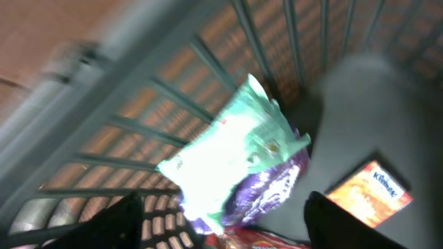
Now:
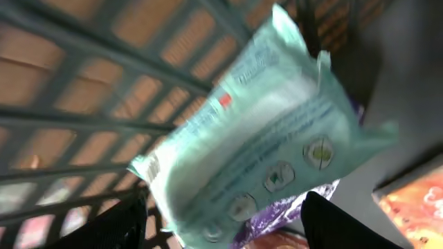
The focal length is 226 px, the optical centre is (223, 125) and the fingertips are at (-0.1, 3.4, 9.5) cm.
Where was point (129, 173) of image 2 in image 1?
[152, 176]
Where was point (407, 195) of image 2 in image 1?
[340, 193]
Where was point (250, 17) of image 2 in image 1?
[237, 80]
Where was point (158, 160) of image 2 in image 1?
[181, 157]
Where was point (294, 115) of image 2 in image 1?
[259, 129]
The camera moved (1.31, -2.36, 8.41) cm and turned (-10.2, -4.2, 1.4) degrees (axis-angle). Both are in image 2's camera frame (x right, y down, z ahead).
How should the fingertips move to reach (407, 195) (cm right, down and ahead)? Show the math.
In image 1: (340, 193)
Lens distortion: small
Corrected for the turn = (340, 193) rotated by (10.2, 4.2, -1.4) degrees = (358, 150)
Disparity in x = 358 − 407 = -49 px
Pixels from centre = 358 − 223 = 135 px
Depth = (focal length × move right − pixels from centre × move ahead) ÷ disparity = (226 × 1.31 − 135 × 8.41) ÷ (-49) = (296.06 − 1135.35) ÷ (-49) = -839.29 ÷ (-49) = 17.1 cm
Right of the camera ≈ 14.1 cm
Down from the camera ≈ 5.4 cm
Offset = (right, down, depth) − fingertips = (14.1, 5.4, 17.1) − (-0.1, 3.4, 9.5) = (14.2, 2.0, 7.6) cm
Would the fingertips close on that exact spot? no
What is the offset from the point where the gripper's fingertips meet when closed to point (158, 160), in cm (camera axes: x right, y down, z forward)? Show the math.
In image 1: (181, 157)
Lens distortion: small
Corrected for the turn = (181, 157) rotated by (10.2, 4.2, -1.4) degrees = (199, 117)
Disparity in y = 117 − 160 = -43 px
Pixels from centre = 117 − 125 = -8 px
Depth = (focal length × move down − pixels from centre × move ahead) ÷ disparity = (226 × (-2.36) − (-8) × 8.41) ÷ (-43) = (-533.36 − (-67.28)) ÷ (-43) = -466.08 ÷ (-43) = 10.8 cm
Right of the camera = (x − centre x) × depth ÷ focal length = (158 − 223) × 10.8 ÷ 226 = -3.1 cm
Down from the camera = (y − centre y) × depth ÷ focal length = (160 − 125) × 10.8 ÷ 226 = 1.7 cm
Offset = (right, down, depth) − fingertips = (-3.1, 1.7, 10.8) − (-0.1, 3.4, 9.5) = (-3.0, -1.7, 1.3) cm
Would the fingertips close on that exact spot? no
